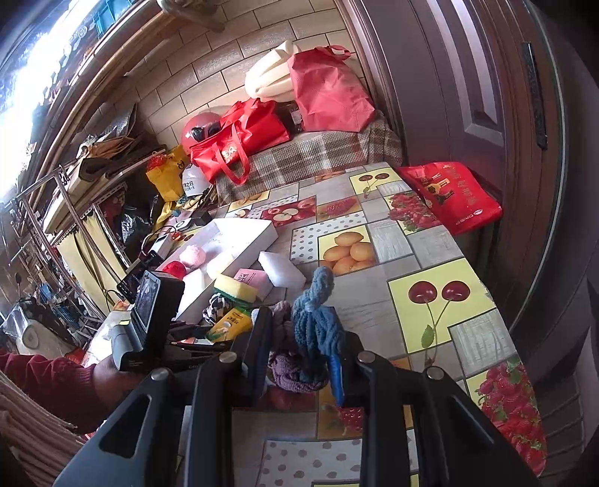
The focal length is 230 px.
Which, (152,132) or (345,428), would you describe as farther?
(152,132)

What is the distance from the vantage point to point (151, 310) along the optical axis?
0.188 metres

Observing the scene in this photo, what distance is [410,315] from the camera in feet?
0.835

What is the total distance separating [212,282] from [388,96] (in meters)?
0.825

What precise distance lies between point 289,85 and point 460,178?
0.693m

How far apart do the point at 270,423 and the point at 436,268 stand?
29.6cm

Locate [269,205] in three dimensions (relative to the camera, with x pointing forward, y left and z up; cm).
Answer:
(68.6, 8.3, 14.5)

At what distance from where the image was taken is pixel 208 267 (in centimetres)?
45.9

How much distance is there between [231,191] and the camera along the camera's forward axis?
92.8cm

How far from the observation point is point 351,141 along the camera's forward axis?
0.692 meters

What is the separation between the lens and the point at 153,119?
39.82 inches

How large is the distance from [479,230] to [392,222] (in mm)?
423

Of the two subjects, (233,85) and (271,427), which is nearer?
(271,427)

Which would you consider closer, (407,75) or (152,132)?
(407,75)

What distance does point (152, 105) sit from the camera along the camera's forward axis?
95.6 centimetres

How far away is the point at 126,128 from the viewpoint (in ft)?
2.906

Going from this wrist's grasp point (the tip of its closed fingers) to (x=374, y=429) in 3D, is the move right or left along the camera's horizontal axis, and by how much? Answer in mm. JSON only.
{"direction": "right", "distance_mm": 19}

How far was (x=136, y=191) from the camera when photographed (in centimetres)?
114.1

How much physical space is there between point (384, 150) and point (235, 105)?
610mm

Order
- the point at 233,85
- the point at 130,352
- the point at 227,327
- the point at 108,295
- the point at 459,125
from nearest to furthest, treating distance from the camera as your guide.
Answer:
the point at 130,352 → the point at 227,327 → the point at 459,125 → the point at 233,85 → the point at 108,295

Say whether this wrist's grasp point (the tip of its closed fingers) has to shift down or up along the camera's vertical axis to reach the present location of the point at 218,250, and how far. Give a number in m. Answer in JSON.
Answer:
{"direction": "up", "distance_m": 0.043}

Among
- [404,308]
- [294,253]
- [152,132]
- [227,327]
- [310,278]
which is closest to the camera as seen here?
[404,308]

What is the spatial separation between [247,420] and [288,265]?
246 mm

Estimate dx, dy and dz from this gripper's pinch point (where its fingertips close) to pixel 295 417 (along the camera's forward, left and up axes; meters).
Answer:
(0.075, 0.003, -0.141)

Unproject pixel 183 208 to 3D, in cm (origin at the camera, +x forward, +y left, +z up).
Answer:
(105.5, 57.7, 22.6)

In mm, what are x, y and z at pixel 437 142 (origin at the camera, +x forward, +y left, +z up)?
(631, -493, 389)

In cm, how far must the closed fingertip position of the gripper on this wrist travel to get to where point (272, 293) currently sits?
25.8
